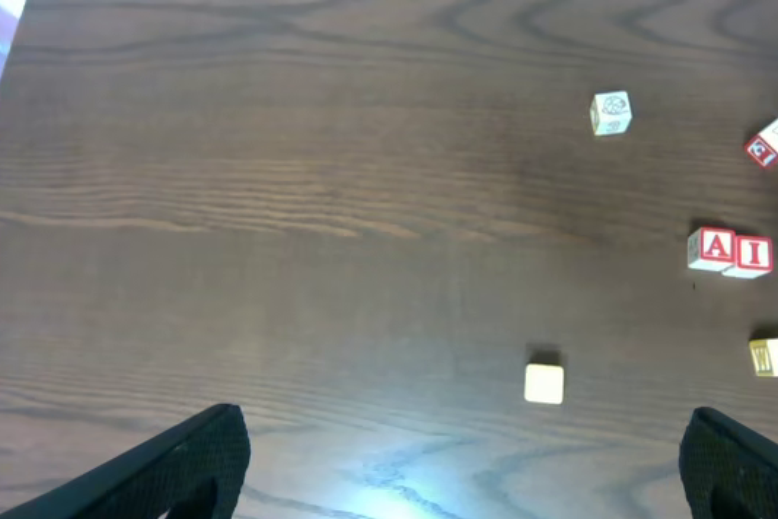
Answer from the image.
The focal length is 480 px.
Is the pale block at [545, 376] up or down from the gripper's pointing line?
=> down
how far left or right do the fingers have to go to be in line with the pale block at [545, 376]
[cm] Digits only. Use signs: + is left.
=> -7
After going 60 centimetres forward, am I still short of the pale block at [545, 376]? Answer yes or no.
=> no
